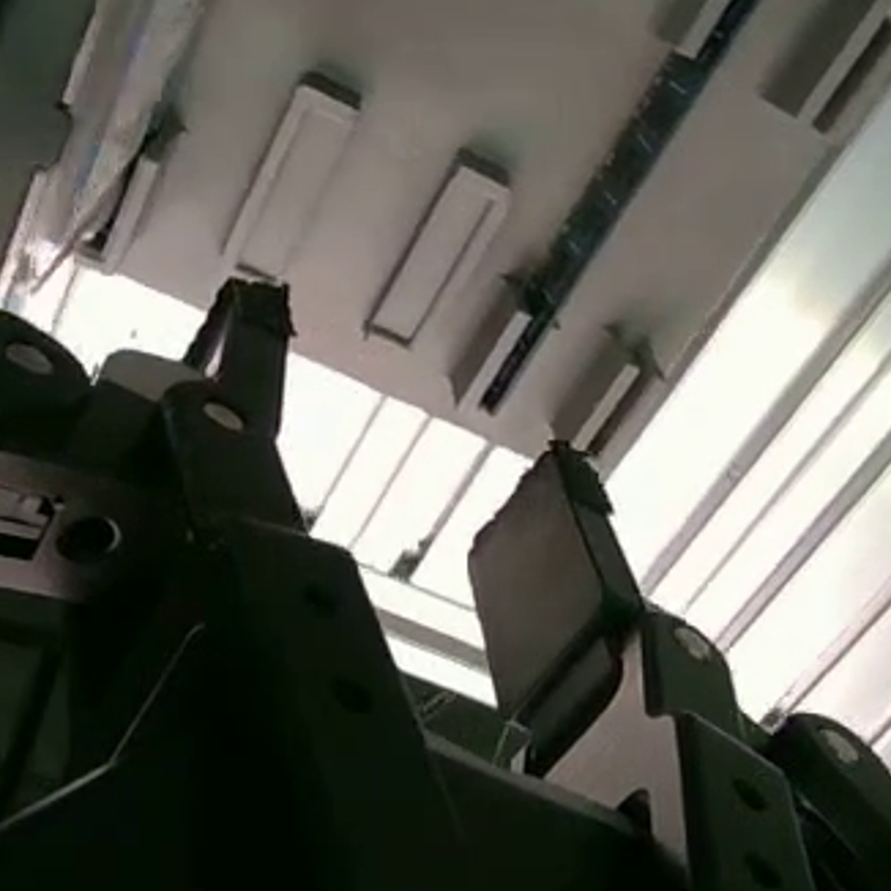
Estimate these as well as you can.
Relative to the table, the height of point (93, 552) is nine inches.
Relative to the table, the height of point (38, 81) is six inches.
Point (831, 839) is nine inches above the table.
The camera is twelve inches above the table.
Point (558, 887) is ten inches above the table.
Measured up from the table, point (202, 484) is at nine inches.
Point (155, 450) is nine inches above the table.
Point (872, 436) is zero inches above the table.
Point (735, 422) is zero inches above the table.
